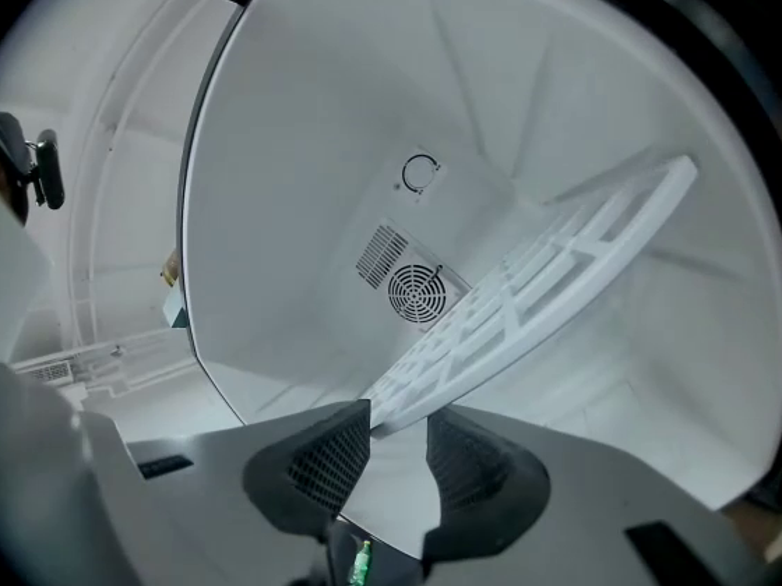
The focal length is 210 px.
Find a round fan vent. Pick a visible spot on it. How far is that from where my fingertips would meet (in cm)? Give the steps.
Where the fingertips would meet: pixel (390, 395), depth ≈ 10.7 cm
Round fan vent: pixel (416, 288), depth ≈ 26.3 cm
Forward = object depth − fingertip depth = 26.3 − 10.7 = 15.6 cm
Right of the fingertips ≈ 2.4 cm
Down from the fingertips ≈ -6.3 cm
Straight-line distance = √(forward² + right² + down²) = √(15.6² + 2.4² + (-6.3)²) = 17.0 cm
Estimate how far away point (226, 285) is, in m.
0.174
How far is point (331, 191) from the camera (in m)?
0.206
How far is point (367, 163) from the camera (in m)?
0.213
